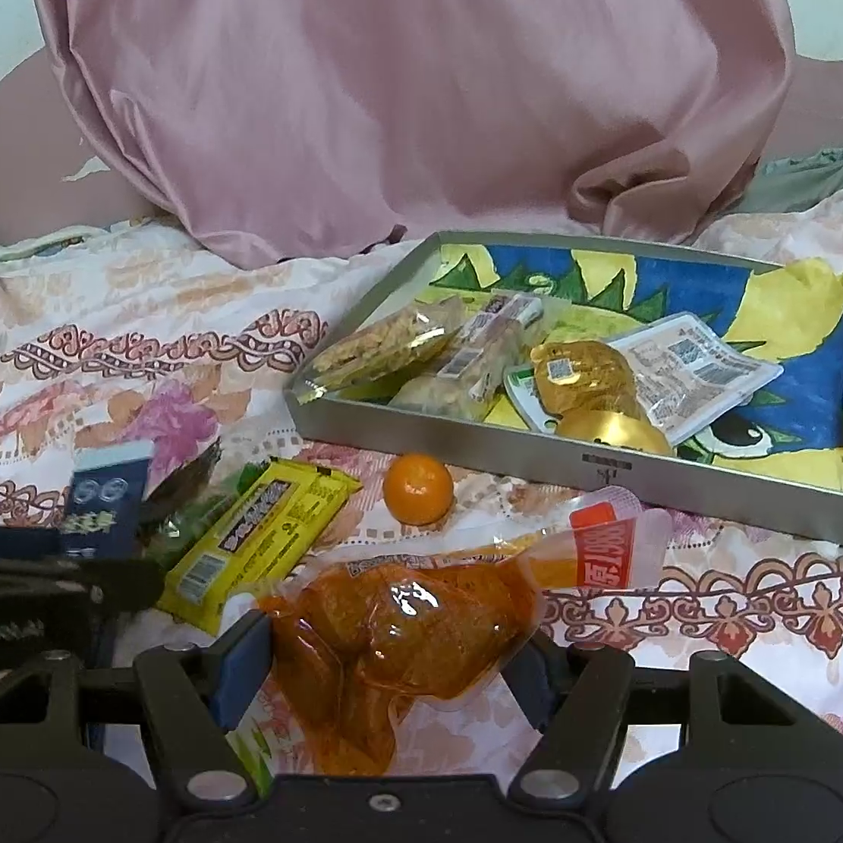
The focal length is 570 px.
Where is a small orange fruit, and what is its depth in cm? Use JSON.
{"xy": [419, 488], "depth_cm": 26.5}
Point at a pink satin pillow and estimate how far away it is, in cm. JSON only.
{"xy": [416, 99], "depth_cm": 54.0}
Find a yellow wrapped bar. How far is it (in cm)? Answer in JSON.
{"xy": [265, 539], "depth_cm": 26.3}
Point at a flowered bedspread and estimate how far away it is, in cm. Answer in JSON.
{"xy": [90, 327], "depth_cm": 44.9}
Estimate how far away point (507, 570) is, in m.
0.129
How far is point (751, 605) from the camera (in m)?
0.203
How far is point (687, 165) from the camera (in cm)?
44.3
